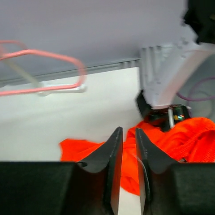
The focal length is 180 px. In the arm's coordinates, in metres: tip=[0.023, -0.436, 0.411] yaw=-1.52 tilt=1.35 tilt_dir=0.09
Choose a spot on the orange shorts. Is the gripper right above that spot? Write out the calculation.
Orange shorts: pixel (190, 138)
Spot straight below the gripper: (157, 178)
Offset right in the image ≈ 0.098 m
Offset up in the image ≈ 0.093 m
Image right, in the arm's axes = (cos(yaw), sin(yaw)) = (cos(-1.52), sin(-1.52)) = (0.051, -0.999)
Image up, in the arm's axes = (-sin(yaw), cos(yaw)) = (0.999, 0.051)
Move = offset right · image right + offset up · image up = 0.098 · (0.051, -0.999) + 0.093 · (0.999, 0.051) = (0.098, -0.093) m
Goal = tip + move = (0.023, -0.436) + (0.098, -0.093) = (0.121, -0.529) m
Distance to move = √(0.098² + (-0.093)²) = 0.135 m
Lined up (within 0.02 m)? 0.135 ≥ 0.02, so no
